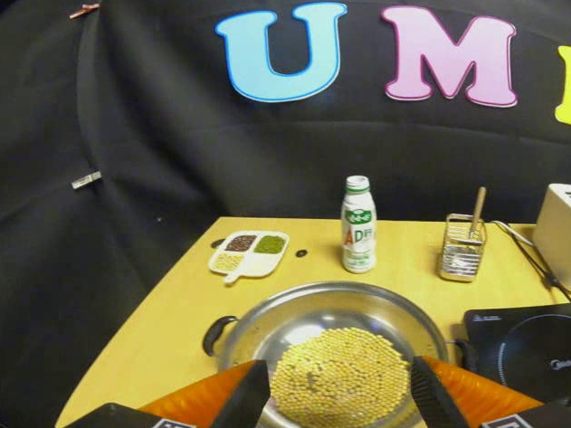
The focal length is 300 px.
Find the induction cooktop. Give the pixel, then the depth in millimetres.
column 556, row 357, 192 millimetres

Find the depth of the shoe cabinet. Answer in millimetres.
Not in the image.

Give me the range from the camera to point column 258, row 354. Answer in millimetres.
356 millimetres.

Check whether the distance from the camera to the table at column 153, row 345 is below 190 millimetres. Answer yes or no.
No.

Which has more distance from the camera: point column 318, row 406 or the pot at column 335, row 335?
The pot at column 335, row 335.

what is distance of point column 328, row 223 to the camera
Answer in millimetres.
730 millimetres.

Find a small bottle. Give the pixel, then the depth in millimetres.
column 357, row 226, 481 millimetres

